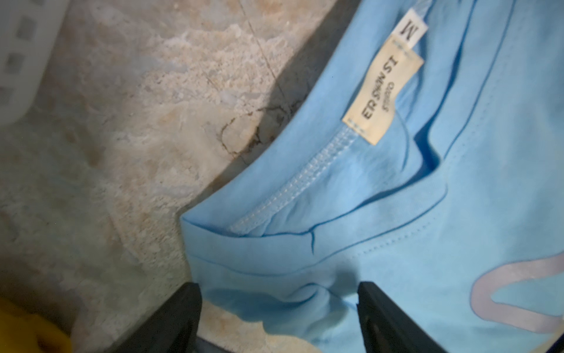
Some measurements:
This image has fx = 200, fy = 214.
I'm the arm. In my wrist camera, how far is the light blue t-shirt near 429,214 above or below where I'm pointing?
Estimate: 33 mm up.
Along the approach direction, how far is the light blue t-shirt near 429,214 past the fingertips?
Around 12 mm forward.
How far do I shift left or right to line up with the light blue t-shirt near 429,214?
For the light blue t-shirt near 429,214: 70 mm to the right.
